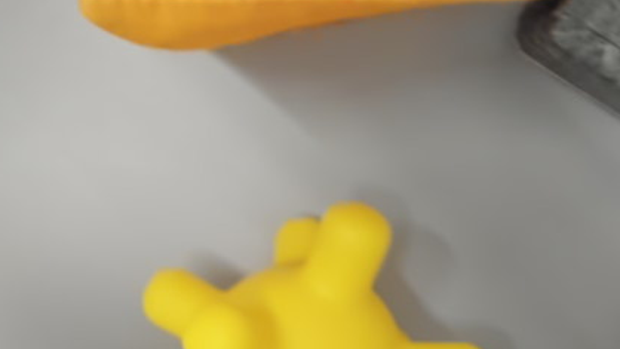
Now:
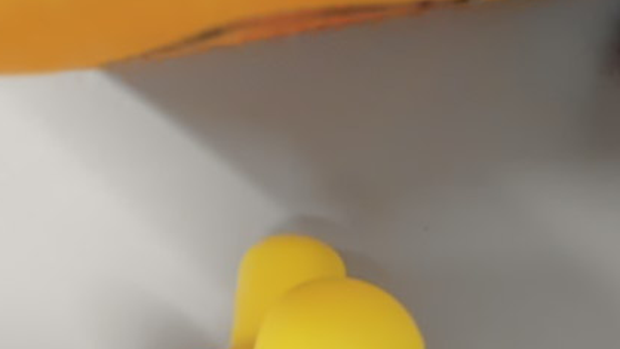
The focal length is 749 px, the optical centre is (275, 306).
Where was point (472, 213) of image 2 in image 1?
[429, 135]
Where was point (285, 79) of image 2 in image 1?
[315, 53]
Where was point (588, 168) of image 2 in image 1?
[499, 107]
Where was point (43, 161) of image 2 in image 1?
[169, 104]
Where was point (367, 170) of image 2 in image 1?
[364, 109]
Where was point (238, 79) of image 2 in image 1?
[287, 53]
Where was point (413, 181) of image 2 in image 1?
[393, 116]
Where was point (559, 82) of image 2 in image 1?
[481, 54]
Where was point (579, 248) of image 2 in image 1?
[495, 158]
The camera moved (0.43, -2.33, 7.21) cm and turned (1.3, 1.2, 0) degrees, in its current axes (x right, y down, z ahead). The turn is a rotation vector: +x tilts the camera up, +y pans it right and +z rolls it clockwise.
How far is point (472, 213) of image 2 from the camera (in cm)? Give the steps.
Same point in image 1: (429, 135)
Lens distortion: small
With the camera's turn undone = (429, 135) rotated by (-1.3, -1.2, 0) degrees = (412, 153)
Disparity in x = 412 - 472 = -60 px
Pixels from centre = 412 - 275 = 137 px
Depth = (focal length * move right - pixels from centre * move ahead) / disparity = (749 * 0.43 - 137 * 7.21) / (-60) = (322.07 - 987.77) / (-60) = -665.7 / (-60) = 11.1 cm
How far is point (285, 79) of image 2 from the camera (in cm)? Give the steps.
Same point in image 1: (315, 53)
Lens distortion: small
With the camera's turn undone = (315, 53) rotated by (-1.3, -1.2, 0) degrees = (299, 72)
Disparity in x = 299 - 285 = 14 px
Pixels from centre = 299 - 275 = 24 px
Depth = (focal length * move right - pixels from centre * move ahead) / disparity = (749 * 0.43 - 24 * 7.21) / 14 = (322.07 - 173.04) / 14 = 149.03 / 14 = 10.6 cm
